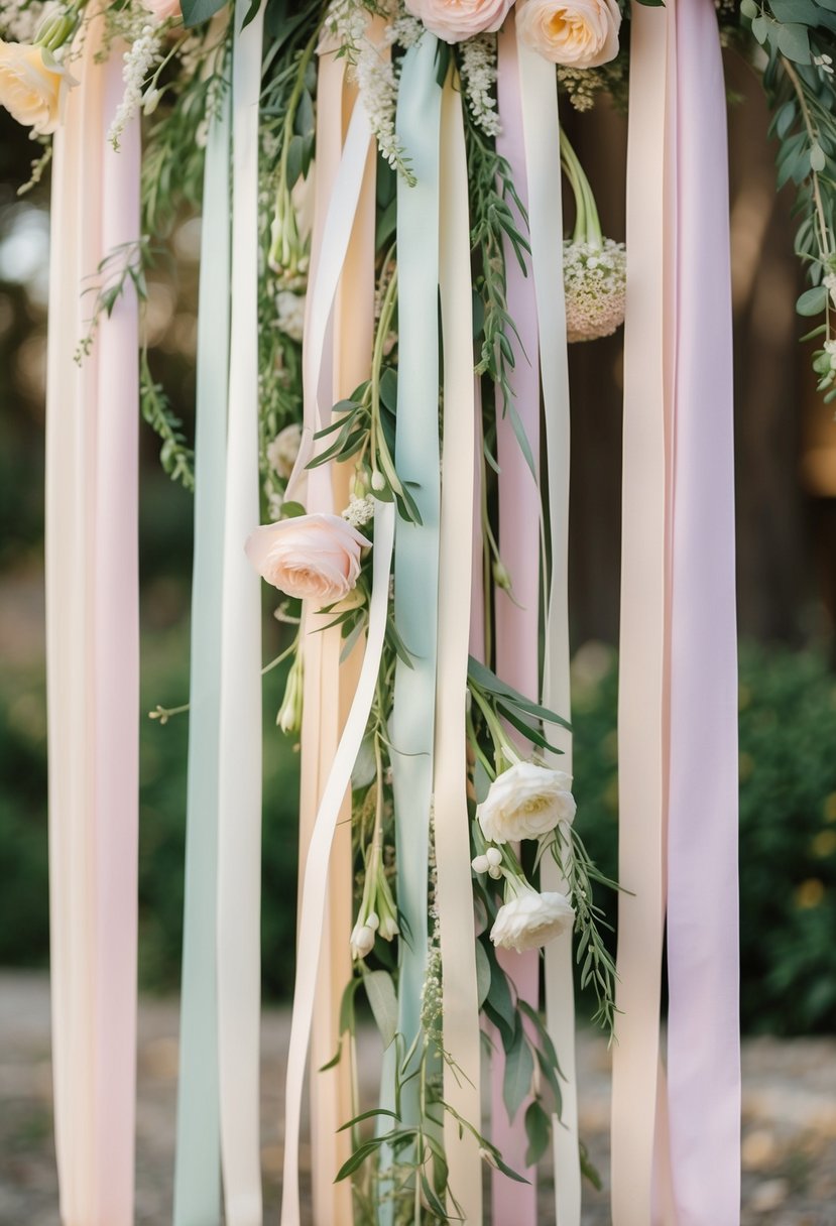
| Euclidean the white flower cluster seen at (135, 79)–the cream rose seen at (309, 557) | 0.311 metres |
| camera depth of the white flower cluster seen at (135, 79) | 0.883 metres |
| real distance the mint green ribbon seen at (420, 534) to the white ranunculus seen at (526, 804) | 0.181 metres |
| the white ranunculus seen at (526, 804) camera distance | 0.847 metres |
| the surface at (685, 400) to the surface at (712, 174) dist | 0.143 metres |
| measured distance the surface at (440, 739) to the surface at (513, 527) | 0.148 metres |
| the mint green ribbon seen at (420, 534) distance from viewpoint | 0.908 metres |
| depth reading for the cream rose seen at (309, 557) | 0.849 metres |
